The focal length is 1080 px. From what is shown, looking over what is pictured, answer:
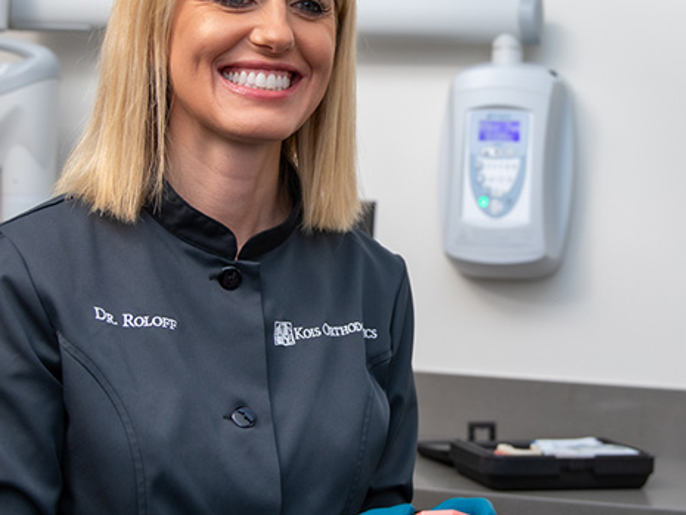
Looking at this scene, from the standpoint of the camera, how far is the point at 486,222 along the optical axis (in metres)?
2.08

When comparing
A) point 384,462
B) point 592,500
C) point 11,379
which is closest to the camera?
point 11,379

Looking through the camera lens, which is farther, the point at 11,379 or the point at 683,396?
the point at 683,396

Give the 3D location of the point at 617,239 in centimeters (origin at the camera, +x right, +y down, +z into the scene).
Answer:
(54, -4, 214)

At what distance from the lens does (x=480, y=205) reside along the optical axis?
2084 mm

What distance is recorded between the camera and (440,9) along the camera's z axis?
82.5 inches

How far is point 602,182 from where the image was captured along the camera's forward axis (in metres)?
2.15

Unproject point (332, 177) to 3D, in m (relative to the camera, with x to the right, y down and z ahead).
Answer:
(-0.01, -0.10, 1.30)

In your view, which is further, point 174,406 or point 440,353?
point 440,353

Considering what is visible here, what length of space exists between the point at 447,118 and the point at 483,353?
0.48 metres

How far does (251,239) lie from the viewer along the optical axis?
117 centimetres

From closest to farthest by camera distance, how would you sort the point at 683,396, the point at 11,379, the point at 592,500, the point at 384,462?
the point at 11,379 → the point at 384,462 → the point at 592,500 → the point at 683,396

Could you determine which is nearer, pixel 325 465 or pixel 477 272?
pixel 325 465

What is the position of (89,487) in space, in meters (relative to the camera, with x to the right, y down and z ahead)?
(-0.24, 0.22, 1.05)

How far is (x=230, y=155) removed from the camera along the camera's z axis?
3.83 feet

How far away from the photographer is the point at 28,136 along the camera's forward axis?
214 centimetres

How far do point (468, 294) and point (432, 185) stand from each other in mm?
235

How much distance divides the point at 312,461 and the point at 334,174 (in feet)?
1.18

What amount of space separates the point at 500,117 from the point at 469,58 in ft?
0.67

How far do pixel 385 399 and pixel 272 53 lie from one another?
0.41 m

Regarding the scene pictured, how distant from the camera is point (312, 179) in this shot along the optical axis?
4.24 ft

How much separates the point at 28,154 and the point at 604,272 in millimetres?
1163

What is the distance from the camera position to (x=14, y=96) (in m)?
2.11
